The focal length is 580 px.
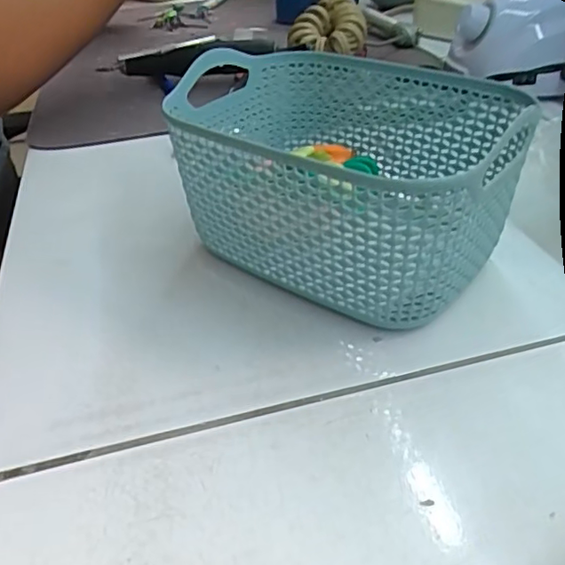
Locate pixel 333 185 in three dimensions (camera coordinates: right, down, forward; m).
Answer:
(0.020, -0.038, 0.225)

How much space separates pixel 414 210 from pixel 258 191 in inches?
2.83

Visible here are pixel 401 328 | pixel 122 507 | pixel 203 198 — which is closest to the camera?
pixel 122 507

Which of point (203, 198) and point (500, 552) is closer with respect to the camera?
point (500, 552)

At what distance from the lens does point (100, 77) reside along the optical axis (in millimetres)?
549

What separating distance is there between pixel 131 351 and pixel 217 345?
40mm

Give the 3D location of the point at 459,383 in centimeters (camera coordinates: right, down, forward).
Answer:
(7.4, 4.2, 24.3)

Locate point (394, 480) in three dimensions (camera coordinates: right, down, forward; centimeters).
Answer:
(4.0, 7.0, 20.7)

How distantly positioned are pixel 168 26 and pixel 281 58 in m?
0.436

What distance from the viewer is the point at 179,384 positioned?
0.817ft

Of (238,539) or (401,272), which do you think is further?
(401,272)

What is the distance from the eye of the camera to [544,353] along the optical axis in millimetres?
252

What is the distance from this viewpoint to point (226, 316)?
285mm

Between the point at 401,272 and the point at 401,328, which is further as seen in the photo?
the point at 401,328

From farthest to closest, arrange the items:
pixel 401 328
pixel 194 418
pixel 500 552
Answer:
pixel 401 328 → pixel 194 418 → pixel 500 552

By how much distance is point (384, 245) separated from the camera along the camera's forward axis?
231 millimetres

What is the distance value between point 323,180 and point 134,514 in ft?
0.462

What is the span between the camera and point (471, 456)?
214 mm

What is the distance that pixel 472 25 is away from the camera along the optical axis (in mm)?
467

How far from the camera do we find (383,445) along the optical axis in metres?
0.220

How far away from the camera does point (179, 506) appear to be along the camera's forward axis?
20.4 centimetres

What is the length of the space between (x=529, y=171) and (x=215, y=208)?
0.542 feet
